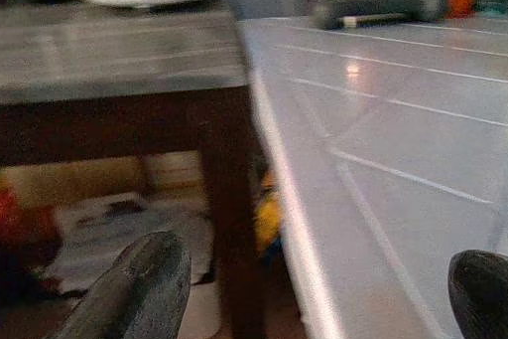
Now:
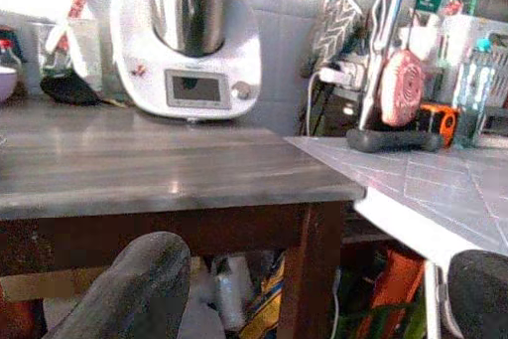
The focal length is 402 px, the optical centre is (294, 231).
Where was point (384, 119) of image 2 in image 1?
out of view
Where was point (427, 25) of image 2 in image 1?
out of view
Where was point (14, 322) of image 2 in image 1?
[39, 225]
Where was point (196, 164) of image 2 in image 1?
[70, 53]
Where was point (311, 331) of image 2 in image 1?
[240, 249]
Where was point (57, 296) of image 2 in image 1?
[64, 203]
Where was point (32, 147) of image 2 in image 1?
out of view
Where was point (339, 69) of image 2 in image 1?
out of view
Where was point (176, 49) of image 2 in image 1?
out of view
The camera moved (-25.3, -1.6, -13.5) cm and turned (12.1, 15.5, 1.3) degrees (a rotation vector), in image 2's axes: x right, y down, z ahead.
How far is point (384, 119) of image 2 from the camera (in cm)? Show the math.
In image 1: out of view, so can't triangulate
Depth ≈ 83.7 cm
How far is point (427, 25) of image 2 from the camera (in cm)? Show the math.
In image 1: out of view, so can't triangulate
Depth ≈ 99.6 cm
